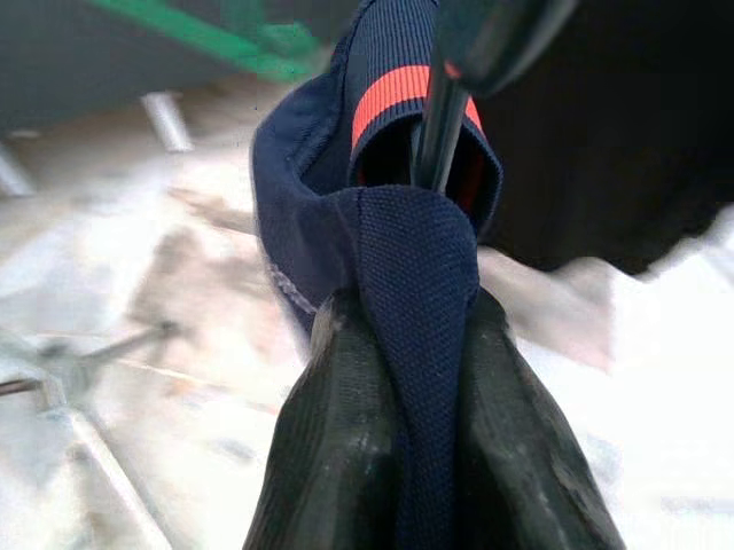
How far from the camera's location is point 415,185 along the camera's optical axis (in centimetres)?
8.2

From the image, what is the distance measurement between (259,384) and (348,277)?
74.6cm

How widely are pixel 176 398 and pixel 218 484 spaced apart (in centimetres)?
16.6

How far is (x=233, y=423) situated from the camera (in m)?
0.756

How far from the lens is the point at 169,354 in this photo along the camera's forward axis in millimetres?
823

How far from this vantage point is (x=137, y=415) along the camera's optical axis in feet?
2.534

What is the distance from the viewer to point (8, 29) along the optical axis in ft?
2.494

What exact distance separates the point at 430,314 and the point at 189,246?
0.958 meters

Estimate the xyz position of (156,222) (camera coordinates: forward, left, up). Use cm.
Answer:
(98.0, 45.6, 11.1)

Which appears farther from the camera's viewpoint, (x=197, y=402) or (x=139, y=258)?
(x=139, y=258)

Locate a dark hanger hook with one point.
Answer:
(442, 125)

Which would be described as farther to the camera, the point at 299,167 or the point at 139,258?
the point at 139,258

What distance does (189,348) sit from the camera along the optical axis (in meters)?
0.826

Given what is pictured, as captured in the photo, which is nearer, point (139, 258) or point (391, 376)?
point (391, 376)

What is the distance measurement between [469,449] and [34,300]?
42.34 inches

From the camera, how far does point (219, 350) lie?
82.1 cm

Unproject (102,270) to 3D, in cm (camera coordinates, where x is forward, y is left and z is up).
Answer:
(92.1, 53.7, 0.8)

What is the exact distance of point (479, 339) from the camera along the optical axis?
6.5cm
